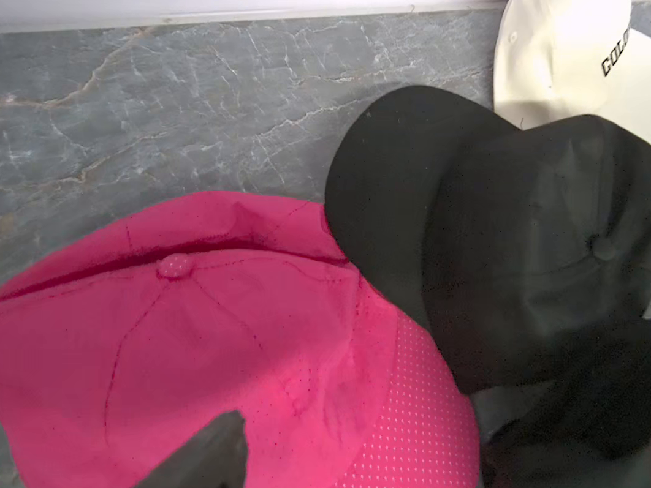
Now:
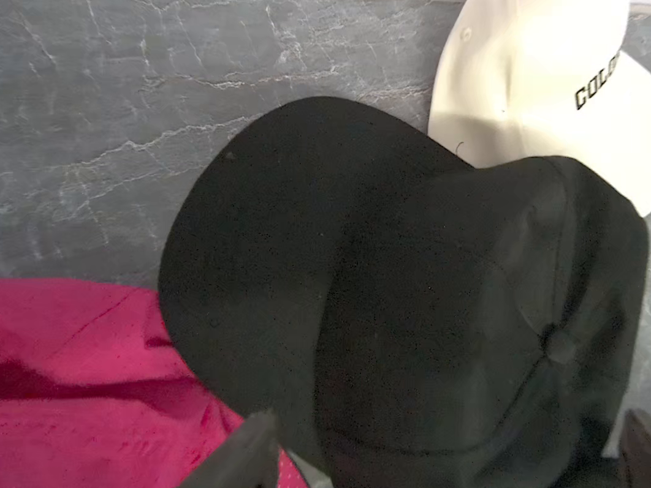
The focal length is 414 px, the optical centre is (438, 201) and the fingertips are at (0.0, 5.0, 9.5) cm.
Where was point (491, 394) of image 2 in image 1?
[547, 248]
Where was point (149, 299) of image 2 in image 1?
[318, 208]
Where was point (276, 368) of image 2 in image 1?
[398, 252]
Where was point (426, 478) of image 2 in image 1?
[498, 299]
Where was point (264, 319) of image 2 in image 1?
[391, 218]
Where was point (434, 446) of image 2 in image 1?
[505, 271]
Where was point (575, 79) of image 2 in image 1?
[598, 52]
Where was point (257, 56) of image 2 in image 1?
[359, 60]
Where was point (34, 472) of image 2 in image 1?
[280, 283]
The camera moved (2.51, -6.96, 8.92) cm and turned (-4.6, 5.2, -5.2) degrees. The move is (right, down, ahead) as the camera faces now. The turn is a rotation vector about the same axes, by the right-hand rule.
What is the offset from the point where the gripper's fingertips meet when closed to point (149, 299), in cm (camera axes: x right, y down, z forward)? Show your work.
Match in image 1: (318, 208)
Lens distortion: small
With the camera's turn undone = (318, 208) rotated by (4.6, -5.2, 5.2) degrees = (277, 161)
Disparity in y = 161 − 299 = -138 px
Pixels from centre = 161 − 201 = -40 px
Depth = (focal length × move down − pixels from centre × move ahead) / disparity = (414 × (-6.96) − (-40) × 8.92) / (-138) = (-2881.44 − (-356.8)) / (-138) = -2524.64 / (-138) = 18.3 cm
Right of the camera ≈ -12.9 cm
Down from the camera ≈ 4.1 cm
From the fingertips = (right, down, depth) − fingertips = (-12.9, 4.1, 18.3) − (0.0, 5.0, 9.5) = (-12.9, -0.9, 8.8) cm
Would the fingertips close on that exact spot? no
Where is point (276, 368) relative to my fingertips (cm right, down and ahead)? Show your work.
Match in image 1: (398, 252)
Lens distortion: small
With the camera's turn undone = (398, 252) rotated by (4.6, -5.2, 5.2) degrees = (357, 213)
Disparity in y = 213 − 368 = -155 px
Pixels from centre = 213 − 201 = 12 px
Depth = (focal length × move down − pixels from centre × move ahead) / disparity = (414 × (-6.96) − 12 × 8.92) / (-155) = (-2881.44 − 107.04) / (-155) = -2988.48 / (-155) = 19.3 cm
Right of the camera ≈ -7.6 cm
Down from the camera ≈ 7.3 cm
From the fingertips = (right, down, depth) − fingertips = (-7.6, 7.3, 19.3) − (0.0, 5.0, 9.5) = (-7.6, 2.3, 9.8) cm
Would the fingertips close on that exact spot? no
